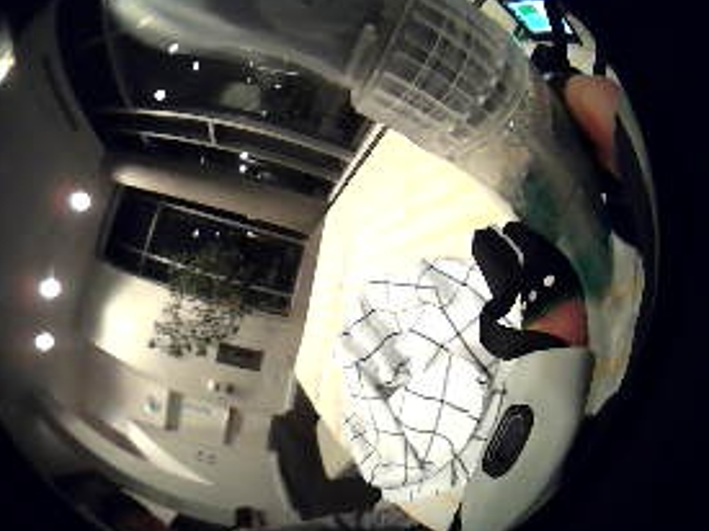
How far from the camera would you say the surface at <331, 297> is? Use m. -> 0.760 metres
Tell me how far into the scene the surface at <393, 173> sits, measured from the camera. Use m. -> 0.550 metres
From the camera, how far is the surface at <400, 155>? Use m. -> 0.527 metres
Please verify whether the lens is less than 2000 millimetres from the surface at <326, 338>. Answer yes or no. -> yes
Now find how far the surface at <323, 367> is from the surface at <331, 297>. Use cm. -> 25.5 centimetres
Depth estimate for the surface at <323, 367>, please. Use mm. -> 629 millimetres
